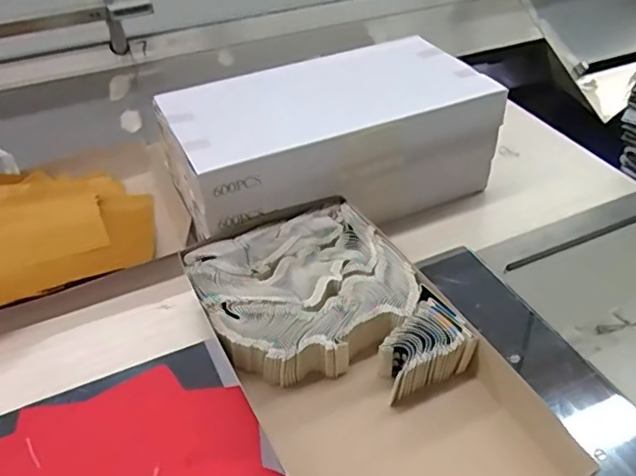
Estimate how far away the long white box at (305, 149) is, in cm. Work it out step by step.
Opposite edges: (172, 173), (507, 95)
Real size ≈ 35.7 cm
Size in the image = √((507 − 172)² + (173 − 95)²) = 344 px
Focal length ≈ 590 px
Distance = focal length × real size / size in the image = 590 × 35.7 / 344 = 61.2 cm
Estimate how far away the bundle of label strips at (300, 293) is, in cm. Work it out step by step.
Opposite edges: (218, 337), (396, 249)
Real size ≈ 16.2 cm
Size in the image = √((396 − 218)² + (337 − 249)²) = 199 px
Distance = focal length × real size / size in the image = 590 × 16.2 / 199 = 48.0 cm
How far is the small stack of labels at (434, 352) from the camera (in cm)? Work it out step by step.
Opposite edges: (454, 311), (390, 405)
Real size ≈ 8.3 cm
Size in the image = √((454 − 390)² + (405 − 311)²) = 114 px
Distance = focal length × real size / size in the image = 590 × 8.3 / 114 = 43.0 cm
